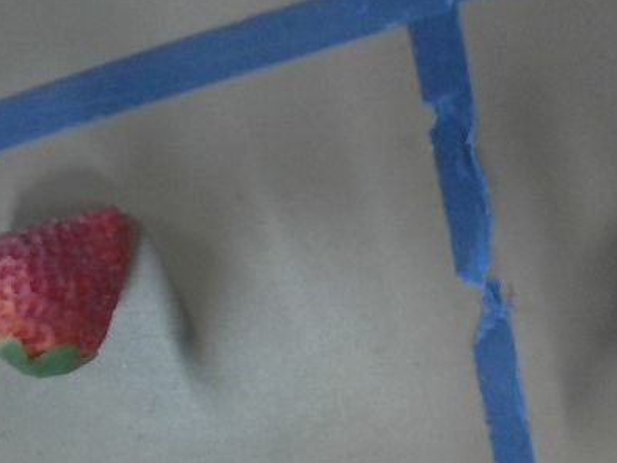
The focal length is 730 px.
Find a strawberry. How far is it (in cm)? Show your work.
Pixel: (47, 281)
Endpoints: (38, 224), (73, 368)
Size in the image = √((73 − 38)² + (368 − 224)²) = 148 px
True size ≈ 3.0 cm
Distance = focal length × true size ÷ size in the image = 730 × 3.0 ÷ 148 = 14.8 cm
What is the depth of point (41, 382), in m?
0.182
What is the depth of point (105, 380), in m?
0.181
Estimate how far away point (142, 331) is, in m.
0.174
